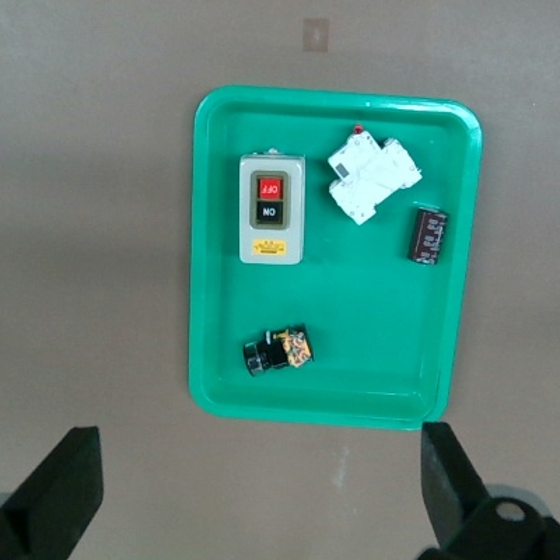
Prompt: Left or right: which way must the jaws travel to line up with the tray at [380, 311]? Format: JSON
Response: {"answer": "right"}

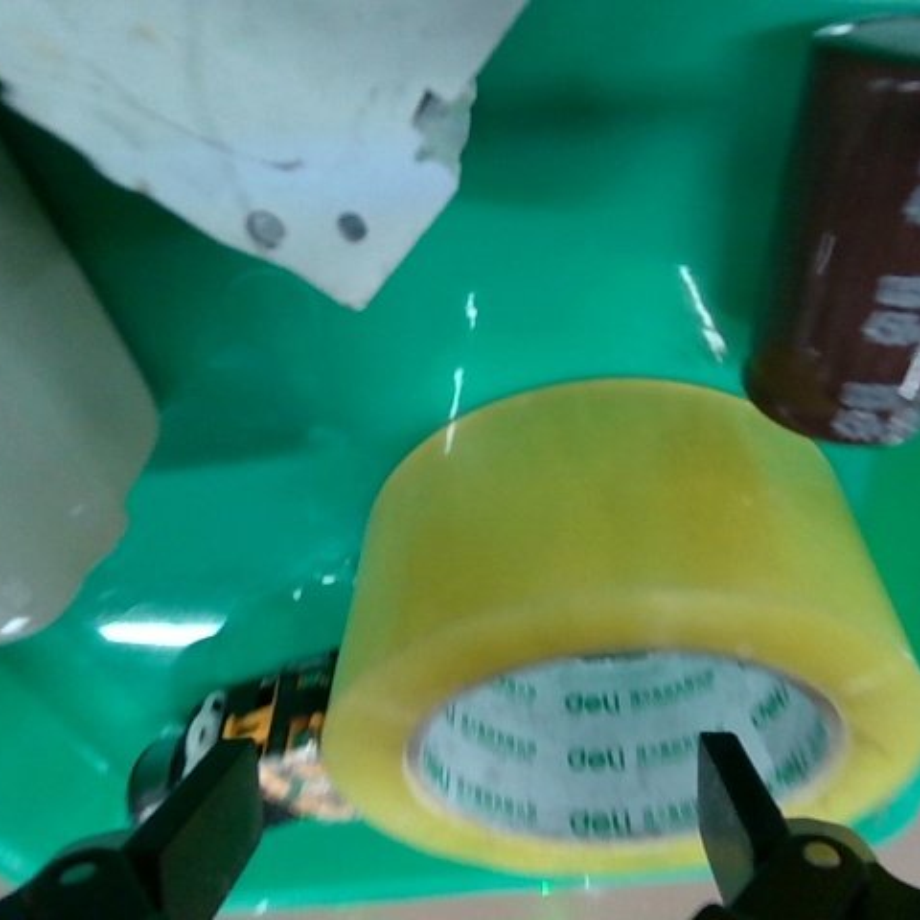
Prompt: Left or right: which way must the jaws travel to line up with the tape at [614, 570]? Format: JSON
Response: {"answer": "right"}

